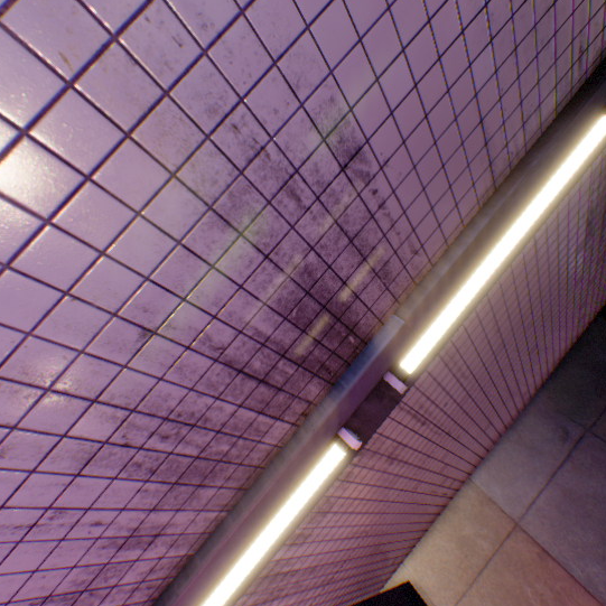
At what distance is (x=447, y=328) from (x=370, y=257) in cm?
109

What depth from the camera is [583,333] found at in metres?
5.04

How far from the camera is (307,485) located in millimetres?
2178

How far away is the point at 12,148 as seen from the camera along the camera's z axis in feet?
2.52

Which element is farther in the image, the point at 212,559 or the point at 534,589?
the point at 534,589

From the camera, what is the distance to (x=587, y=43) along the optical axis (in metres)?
1.71

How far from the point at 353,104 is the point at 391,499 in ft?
11.5

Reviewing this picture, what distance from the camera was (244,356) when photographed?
145 centimetres

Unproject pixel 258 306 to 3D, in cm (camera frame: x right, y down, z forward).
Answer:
(-16, 1, 136)

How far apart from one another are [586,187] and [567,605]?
4.63m

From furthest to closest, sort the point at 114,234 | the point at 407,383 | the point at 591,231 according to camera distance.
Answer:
the point at 591,231
the point at 407,383
the point at 114,234

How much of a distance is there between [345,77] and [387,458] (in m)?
2.72

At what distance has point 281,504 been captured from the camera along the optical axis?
221cm

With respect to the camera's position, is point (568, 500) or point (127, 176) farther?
point (568, 500)

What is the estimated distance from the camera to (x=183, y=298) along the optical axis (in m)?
1.17

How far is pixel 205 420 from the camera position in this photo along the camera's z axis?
1.51 metres

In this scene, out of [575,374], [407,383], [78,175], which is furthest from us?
[575,374]

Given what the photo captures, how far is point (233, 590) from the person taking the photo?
2.40 m

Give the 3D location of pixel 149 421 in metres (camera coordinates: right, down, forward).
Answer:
(-0.54, 0.42, 1.35)

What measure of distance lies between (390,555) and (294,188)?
4956 millimetres

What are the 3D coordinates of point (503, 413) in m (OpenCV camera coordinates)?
(2.60, 1.42, 4.57)

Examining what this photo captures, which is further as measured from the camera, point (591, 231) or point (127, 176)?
point (591, 231)

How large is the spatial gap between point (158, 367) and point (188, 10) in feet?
3.34
